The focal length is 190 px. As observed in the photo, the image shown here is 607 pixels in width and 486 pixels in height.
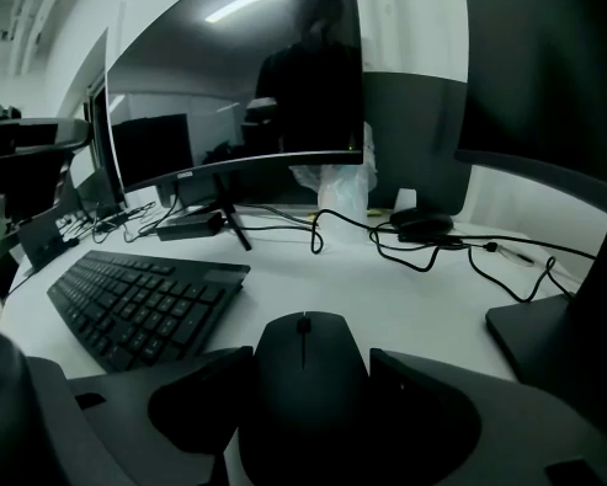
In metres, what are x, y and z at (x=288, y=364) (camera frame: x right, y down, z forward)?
(-0.008, 0.065, 0.088)

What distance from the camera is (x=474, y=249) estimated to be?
21.5 centimetres

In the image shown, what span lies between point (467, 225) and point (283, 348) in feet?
1.29

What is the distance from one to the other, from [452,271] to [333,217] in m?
0.17

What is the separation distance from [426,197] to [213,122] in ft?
1.24

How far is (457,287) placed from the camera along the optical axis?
157 mm

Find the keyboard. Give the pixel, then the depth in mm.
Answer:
(139,299), 136 mm

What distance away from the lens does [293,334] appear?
0.11 m

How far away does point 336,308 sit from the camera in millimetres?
153

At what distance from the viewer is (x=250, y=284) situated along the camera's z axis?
0.620 feet

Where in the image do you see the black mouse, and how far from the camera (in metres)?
(308,390), 0.073 metres

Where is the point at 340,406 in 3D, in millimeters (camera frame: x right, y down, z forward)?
(17, 75, 66)

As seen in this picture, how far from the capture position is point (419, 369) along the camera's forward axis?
2.40 inches

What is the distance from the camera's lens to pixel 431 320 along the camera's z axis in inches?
5.05

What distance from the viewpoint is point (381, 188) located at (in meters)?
0.32

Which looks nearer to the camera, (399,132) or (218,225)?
(399,132)

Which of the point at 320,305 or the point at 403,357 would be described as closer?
the point at 403,357

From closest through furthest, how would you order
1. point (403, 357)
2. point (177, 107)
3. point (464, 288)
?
1. point (403, 357)
2. point (464, 288)
3. point (177, 107)

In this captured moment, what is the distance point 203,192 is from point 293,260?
1.160 ft
